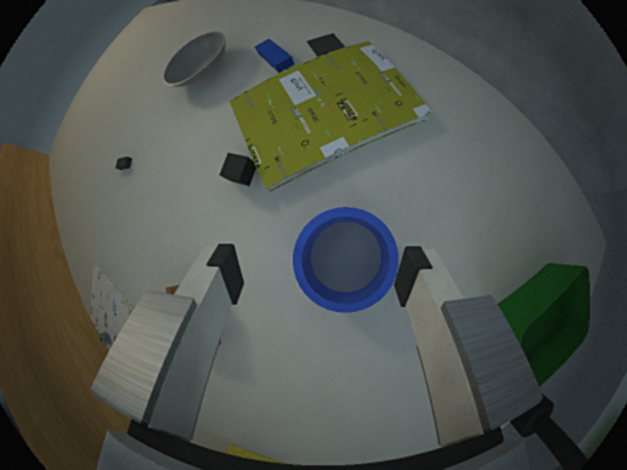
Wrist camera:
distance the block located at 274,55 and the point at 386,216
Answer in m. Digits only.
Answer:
0.27
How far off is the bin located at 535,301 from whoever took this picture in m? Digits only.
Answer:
0.15
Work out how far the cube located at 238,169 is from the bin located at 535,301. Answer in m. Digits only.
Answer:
0.37
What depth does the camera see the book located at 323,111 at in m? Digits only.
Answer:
0.23
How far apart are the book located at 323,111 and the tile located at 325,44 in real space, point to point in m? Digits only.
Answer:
0.14
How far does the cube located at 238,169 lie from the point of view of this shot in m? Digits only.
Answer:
0.23
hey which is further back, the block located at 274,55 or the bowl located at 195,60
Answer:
bowl
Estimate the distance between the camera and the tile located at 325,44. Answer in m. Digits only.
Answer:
0.24
